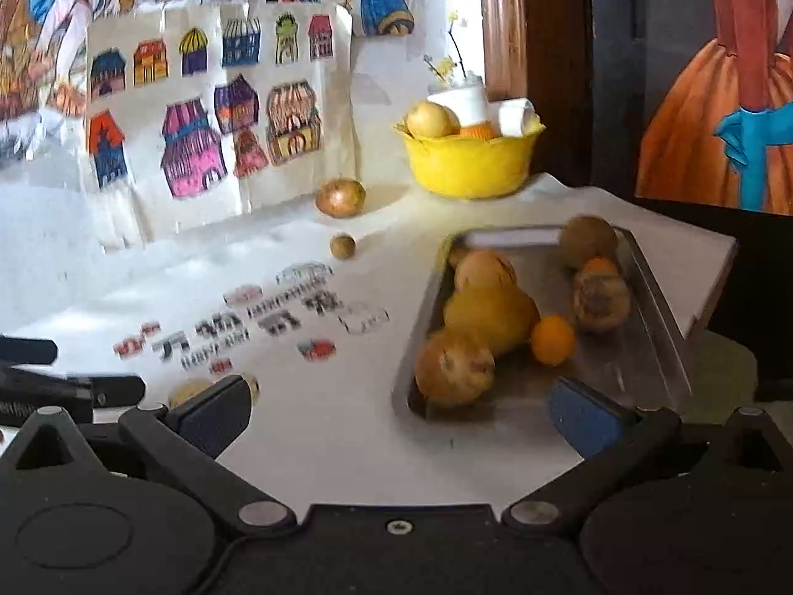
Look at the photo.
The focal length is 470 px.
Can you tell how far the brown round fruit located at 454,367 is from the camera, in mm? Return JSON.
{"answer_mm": 277}

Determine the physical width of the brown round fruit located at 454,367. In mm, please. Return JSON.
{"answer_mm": 50}

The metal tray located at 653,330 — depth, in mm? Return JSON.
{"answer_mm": 319}

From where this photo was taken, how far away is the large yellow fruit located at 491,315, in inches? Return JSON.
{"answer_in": 12}

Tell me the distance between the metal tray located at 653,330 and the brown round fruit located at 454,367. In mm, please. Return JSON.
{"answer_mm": 168}

